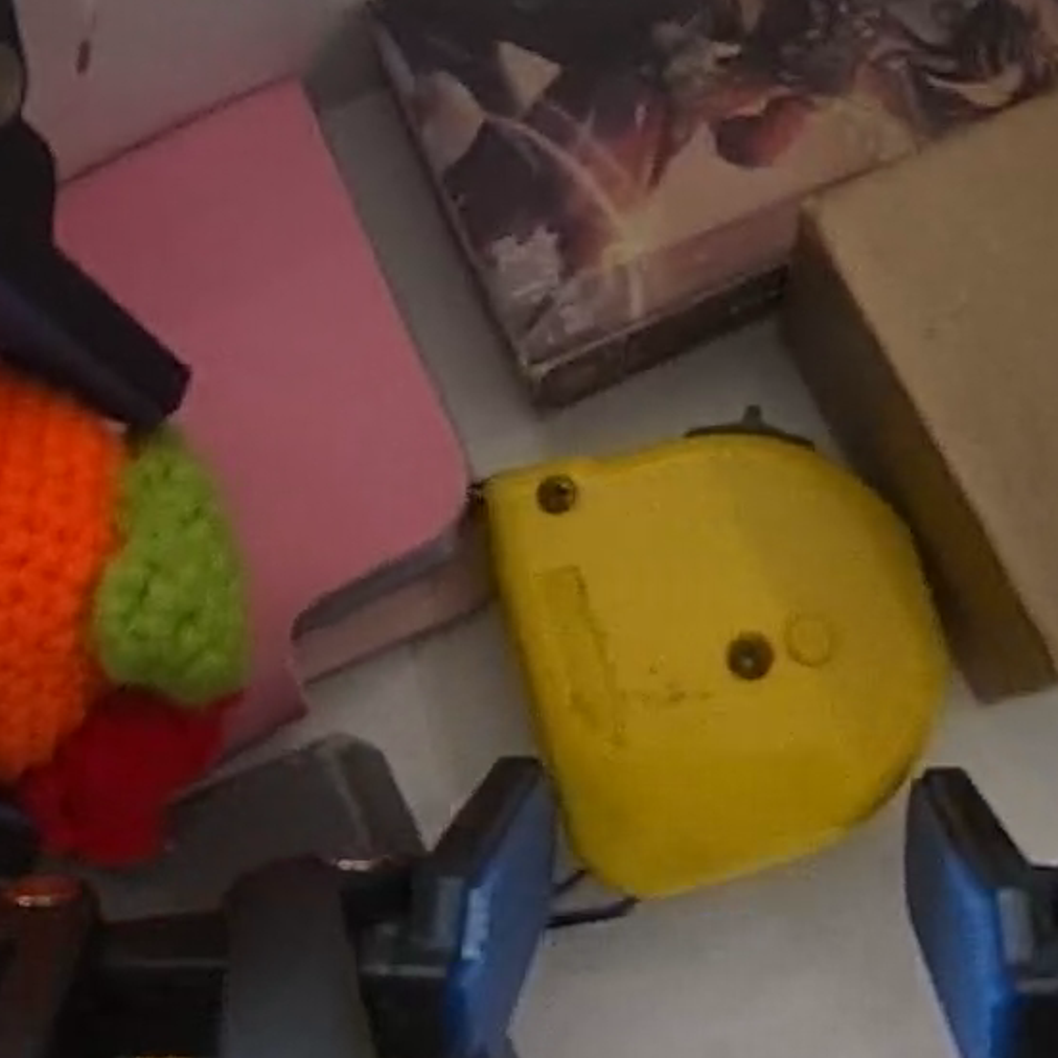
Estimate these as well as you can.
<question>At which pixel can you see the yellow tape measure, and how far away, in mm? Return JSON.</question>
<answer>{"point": [713, 666], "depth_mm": 154}</answer>
